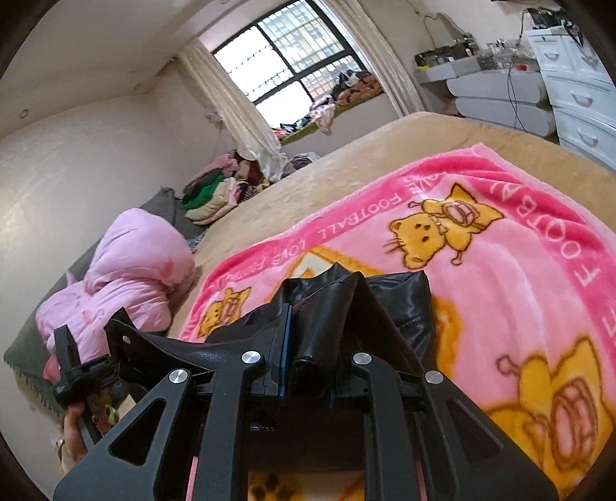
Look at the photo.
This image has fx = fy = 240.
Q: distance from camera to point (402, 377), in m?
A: It's about 0.071 meters away.
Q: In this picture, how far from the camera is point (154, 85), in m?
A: I'd say 2.171 meters.
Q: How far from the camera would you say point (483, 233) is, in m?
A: 0.292 meters, roughly.
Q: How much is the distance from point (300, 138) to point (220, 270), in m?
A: It comes to 2.301 meters.
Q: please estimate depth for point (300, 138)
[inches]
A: 102.7 inches or so.
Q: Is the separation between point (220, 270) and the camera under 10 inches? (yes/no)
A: no
